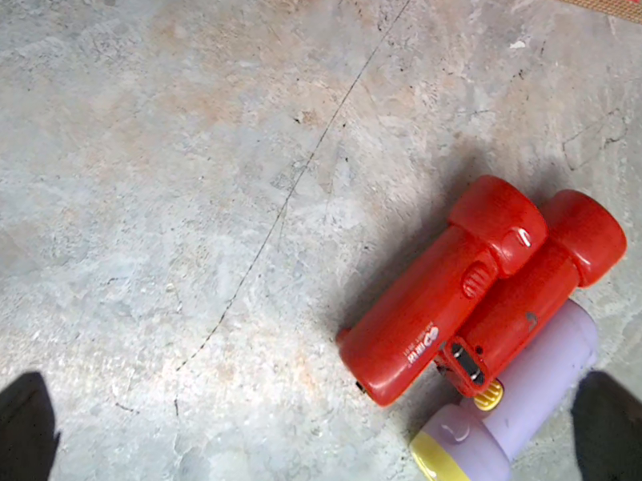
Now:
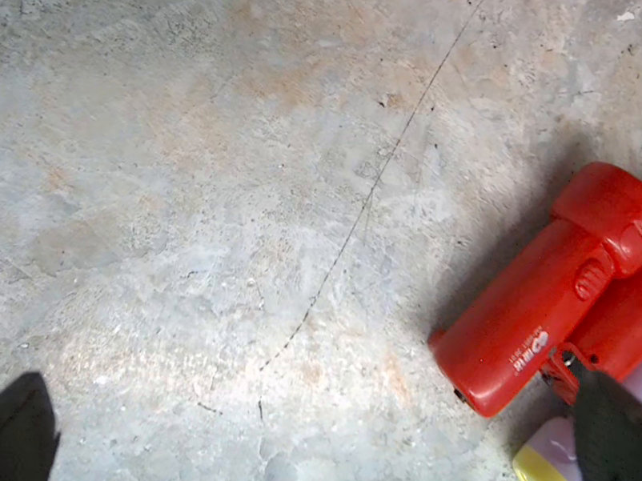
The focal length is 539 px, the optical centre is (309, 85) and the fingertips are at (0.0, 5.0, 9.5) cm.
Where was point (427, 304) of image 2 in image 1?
[335, 304]
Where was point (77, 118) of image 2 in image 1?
out of view
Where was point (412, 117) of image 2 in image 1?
[325, 133]
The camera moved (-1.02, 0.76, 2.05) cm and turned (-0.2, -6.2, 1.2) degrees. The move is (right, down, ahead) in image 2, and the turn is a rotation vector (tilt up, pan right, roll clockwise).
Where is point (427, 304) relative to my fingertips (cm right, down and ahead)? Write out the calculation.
Same point in image 1: (335, 304)
Lens distortion: small
Corrected for the turn = (335, 304) rotated by (0.2, 6.2, -1.2) degrees = (399, 303)
Disparity in x = 399 − 427 = -28 px
Pixels from centre = 399 − 309 = 90 px
Depth = (focal length × move right − pixels from centre × move ahead) / disparity = (539 × (-1.02) − 90 × 2.05) / (-28) = (-549.78 − 184.5) / (-28) = -734.28 / (-28) = 26.2 cm
Right of the camera ≈ 5.7 cm
Down from the camera ≈ 10.0 cm
Offset = (right, down, depth) − fingertips = (5.7, 10.0, 26.2) − (0.0, 5.0, 9.5) = (5.7, 5.0, 16.7) cm
Between the fingers? no
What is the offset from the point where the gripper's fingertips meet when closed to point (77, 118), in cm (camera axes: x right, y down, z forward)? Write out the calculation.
Same point in image 1: out of view, so can't triangulate
Depth ≈ 22.4 cm
Right of the camera = (x − centre x) × depth / focal length = (77 − 309) × 22.4 / 539 = -9.6 cm
Down from the camera = (y − centre y) × depth / focal length = (118 − 85) × 22.4 / 539 = 1.4 cm
Offset = (right, down, depth) − fingertips = (-9.6, 1.4, 22.4) − (0.0, 5.0, 9.5) = (-9.6, -3.6, 12.9) cm
Between the fingers? no
